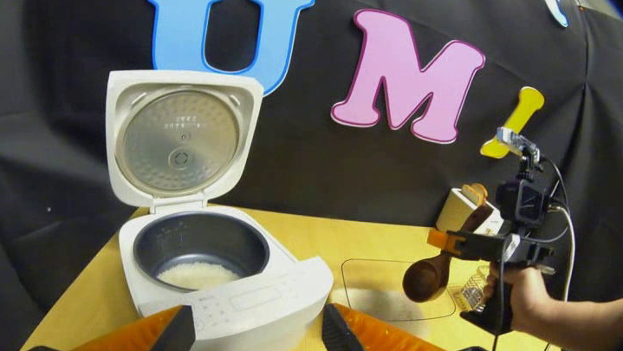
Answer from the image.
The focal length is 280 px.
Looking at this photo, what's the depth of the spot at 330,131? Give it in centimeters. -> 63.0 cm
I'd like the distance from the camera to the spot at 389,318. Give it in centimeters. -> 46.2 cm
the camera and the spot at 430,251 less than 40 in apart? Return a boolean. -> true
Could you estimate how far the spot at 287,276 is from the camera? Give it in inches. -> 11.6 in
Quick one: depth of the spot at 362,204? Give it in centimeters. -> 79.0 cm
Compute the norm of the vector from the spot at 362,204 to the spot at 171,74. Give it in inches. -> 24.8 in
